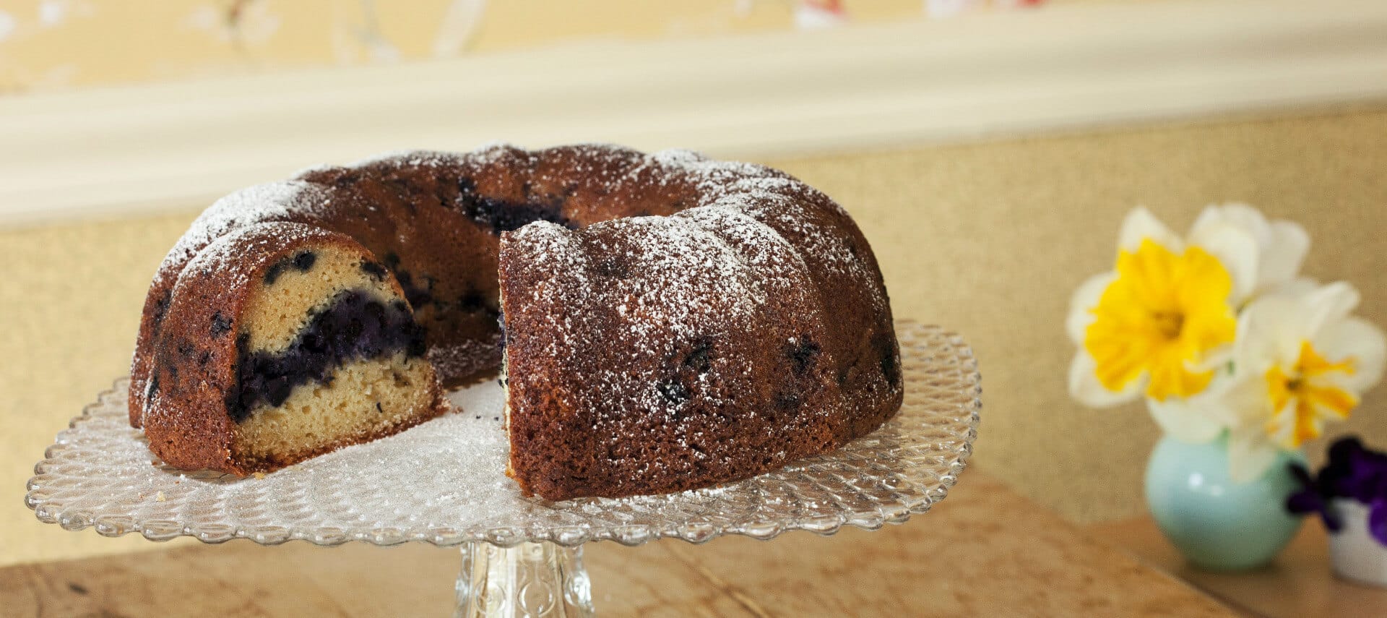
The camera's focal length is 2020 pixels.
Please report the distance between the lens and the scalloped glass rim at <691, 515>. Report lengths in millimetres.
Somewhere near 612 millimetres.
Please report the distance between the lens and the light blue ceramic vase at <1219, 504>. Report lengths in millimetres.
Somewhere near 944 millimetres.
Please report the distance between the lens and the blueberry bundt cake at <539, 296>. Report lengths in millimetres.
Somewhere near 643 millimetres.
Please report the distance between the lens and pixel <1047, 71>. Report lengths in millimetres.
Somewhere near 1066 millimetres.
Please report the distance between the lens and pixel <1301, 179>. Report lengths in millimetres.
Somewhere near 1125 millimetres.
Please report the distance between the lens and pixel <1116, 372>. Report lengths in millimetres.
Somewhere near 886 millimetres.
